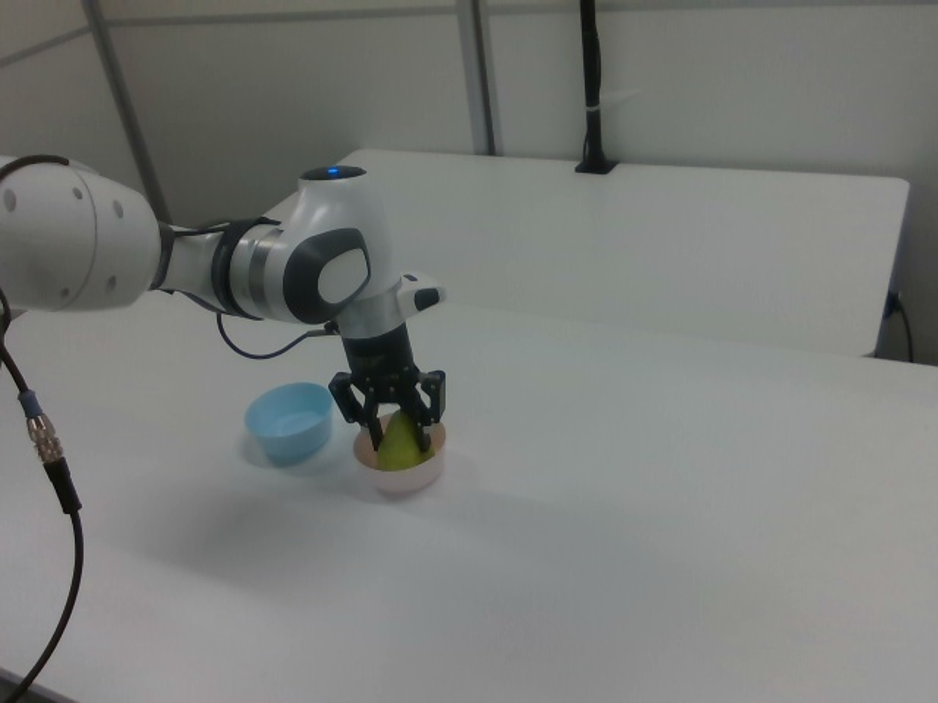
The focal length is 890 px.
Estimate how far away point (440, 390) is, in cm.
102.6
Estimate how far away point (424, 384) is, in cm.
102.5
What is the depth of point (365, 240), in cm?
91.3
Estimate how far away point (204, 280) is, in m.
0.890
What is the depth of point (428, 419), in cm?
104.0
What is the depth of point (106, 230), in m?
0.648
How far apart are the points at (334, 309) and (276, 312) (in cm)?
5.7
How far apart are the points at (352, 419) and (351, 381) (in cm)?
5.4
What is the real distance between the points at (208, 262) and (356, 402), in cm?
27.3
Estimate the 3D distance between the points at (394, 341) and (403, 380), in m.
0.056
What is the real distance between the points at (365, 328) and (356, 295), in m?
0.041
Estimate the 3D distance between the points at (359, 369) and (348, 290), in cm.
14.1
